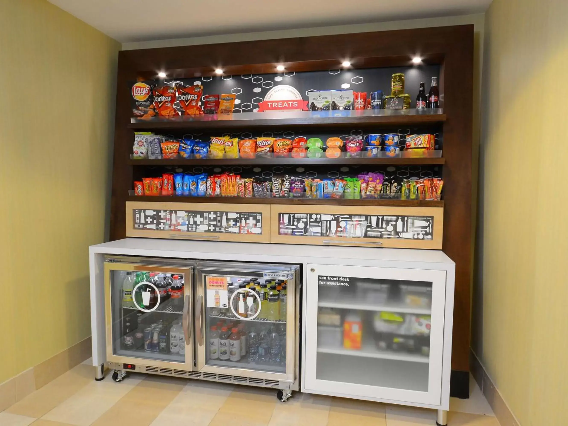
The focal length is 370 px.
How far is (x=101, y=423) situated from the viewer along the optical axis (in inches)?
78.8

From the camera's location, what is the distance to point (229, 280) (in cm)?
227

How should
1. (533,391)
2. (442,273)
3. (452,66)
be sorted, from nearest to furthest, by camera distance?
(533,391), (442,273), (452,66)

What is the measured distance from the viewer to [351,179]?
2.54 m

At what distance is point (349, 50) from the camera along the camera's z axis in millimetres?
2486

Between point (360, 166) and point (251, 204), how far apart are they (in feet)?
2.75

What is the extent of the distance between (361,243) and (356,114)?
85 centimetres

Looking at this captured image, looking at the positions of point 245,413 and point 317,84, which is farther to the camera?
point 317,84

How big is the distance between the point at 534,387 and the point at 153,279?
2136mm

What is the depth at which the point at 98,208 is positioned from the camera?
2849mm

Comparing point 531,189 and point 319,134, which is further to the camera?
point 319,134

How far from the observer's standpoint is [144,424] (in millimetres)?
2007

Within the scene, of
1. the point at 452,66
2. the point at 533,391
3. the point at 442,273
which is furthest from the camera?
the point at 452,66

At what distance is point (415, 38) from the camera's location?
7.89 feet

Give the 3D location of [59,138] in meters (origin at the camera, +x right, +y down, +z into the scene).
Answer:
(-1.50, -0.49, 2.48)

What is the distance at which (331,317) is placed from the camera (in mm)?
2202

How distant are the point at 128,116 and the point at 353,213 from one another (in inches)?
71.8

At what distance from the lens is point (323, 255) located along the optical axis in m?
2.19

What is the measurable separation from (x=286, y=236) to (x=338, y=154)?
0.66 metres

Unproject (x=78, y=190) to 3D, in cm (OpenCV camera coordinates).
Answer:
(-147, -16, 265)

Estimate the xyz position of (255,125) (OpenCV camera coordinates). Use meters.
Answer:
(-0.20, -0.60, 2.57)

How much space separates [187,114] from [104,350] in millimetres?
1713

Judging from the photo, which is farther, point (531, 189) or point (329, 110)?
point (329, 110)
